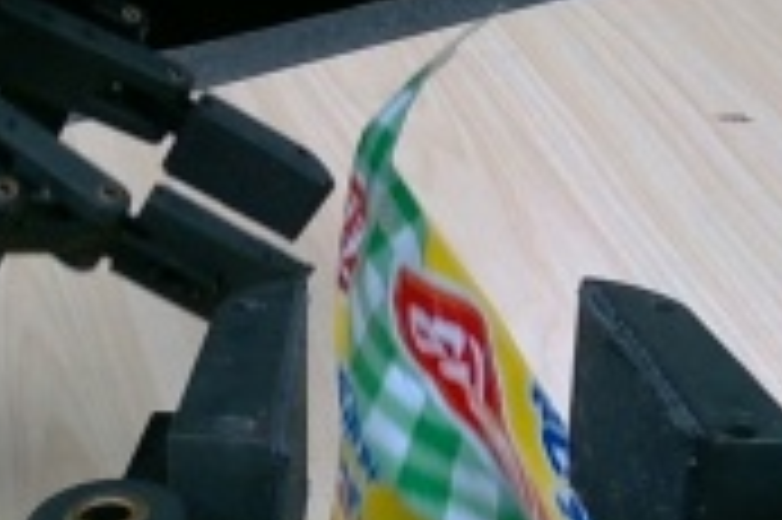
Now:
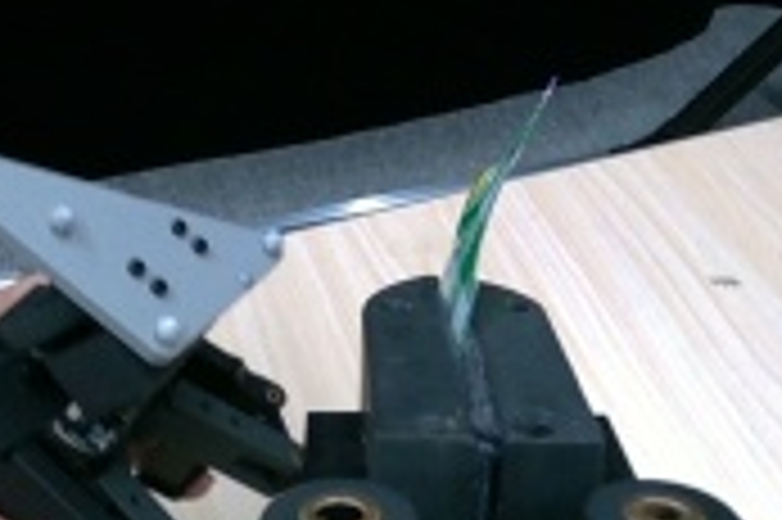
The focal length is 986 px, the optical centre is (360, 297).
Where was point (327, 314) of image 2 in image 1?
hidden
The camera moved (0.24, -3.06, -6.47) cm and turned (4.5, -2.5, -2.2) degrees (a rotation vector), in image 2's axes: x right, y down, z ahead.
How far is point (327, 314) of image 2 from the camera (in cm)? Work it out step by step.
Same point in image 1: hidden, so can't triangulate
Estimated depth ≈ 48.6 cm
